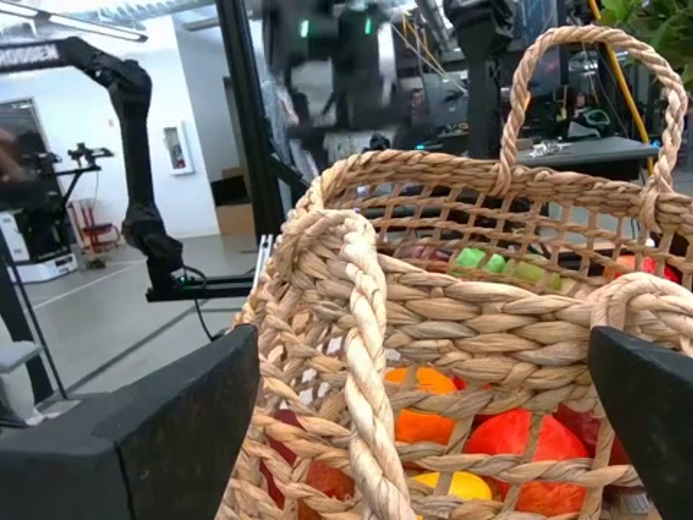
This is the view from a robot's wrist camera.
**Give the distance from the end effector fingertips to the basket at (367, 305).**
2.7 centimetres

